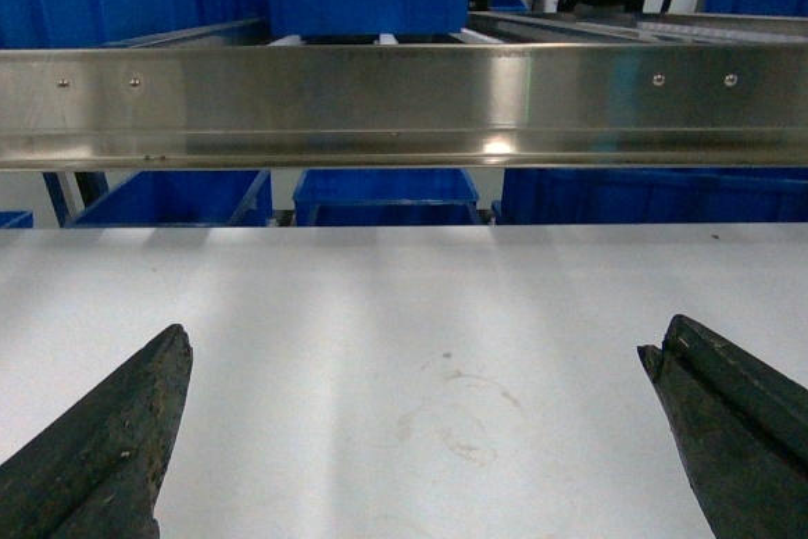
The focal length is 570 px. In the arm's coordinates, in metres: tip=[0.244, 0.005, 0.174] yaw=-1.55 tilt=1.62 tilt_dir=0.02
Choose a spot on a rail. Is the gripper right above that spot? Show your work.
Rail: at (365, 102)
Going straight down, the gripper lands: below the image
Gap right in the image ≈ -0.017 m
Gap up in the image ≈ 0.364 m
Image right, in the arm's axes = (cos(yaw), sin(yaw)) = (cos(-1.55), sin(-1.55)) = (0.021, -1.000)
Image up, in the arm's axes = (-sin(yaw), cos(yaw)) = (1.000, 0.021)
Move = gap right * image right + gap up * image up = -0.017 * (0.021, -1.000) + 0.364 * (1.000, 0.021) = (0.364, 0.025) m
Goal = tip + move = (0.244, 0.005) + (0.364, 0.025) = (0.608, 0.030) m
Length of the move = sqrt(0.364^2 + 0.025^2) = 0.365 m
Lined up (within 0.02 m)? 0.365 >= 0.02, so no
